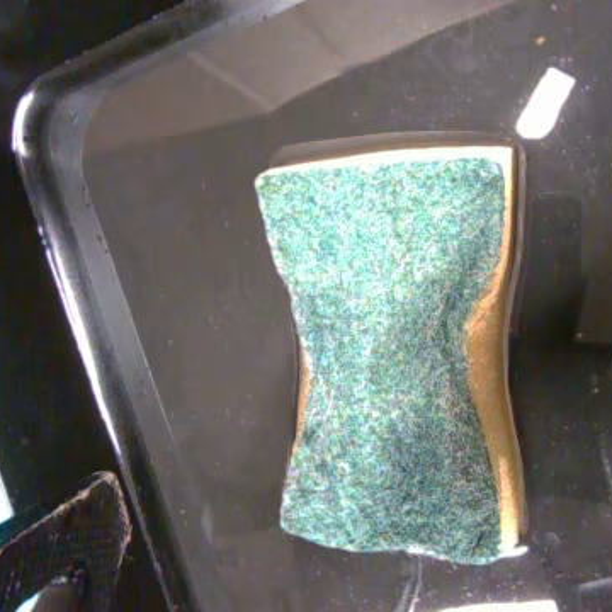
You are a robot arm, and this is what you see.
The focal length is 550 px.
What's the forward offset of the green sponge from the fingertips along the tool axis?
About 34 mm.
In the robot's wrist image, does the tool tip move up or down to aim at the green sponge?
Up.
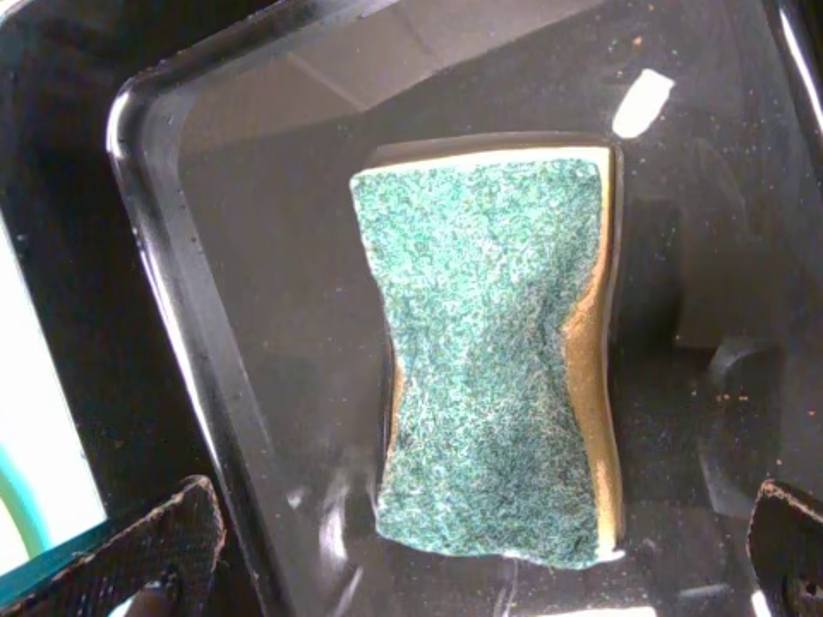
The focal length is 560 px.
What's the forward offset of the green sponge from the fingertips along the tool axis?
About 34 mm.
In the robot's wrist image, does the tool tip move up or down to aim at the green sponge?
Up.
